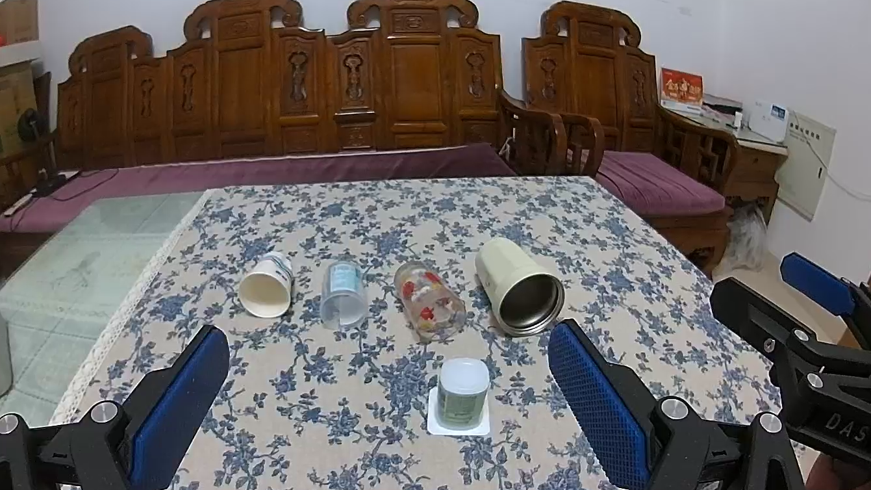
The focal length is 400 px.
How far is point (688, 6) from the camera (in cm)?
140.0
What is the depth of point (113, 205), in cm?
87.0
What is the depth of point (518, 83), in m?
1.59
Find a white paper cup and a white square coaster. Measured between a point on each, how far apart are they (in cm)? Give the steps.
White paper cup: at (265, 289), depth ≈ 50.2 cm
White square coaster: at (435, 427), depth ≈ 35.8 cm
Difference across the image ≈ 23.8 cm
Depth difference = 50.2 − 35.8 = 14.4 cm
Straight-line distance = √(difference across the image² + depth difference²) = √(23.8² + 14.4²) = 27.8 cm
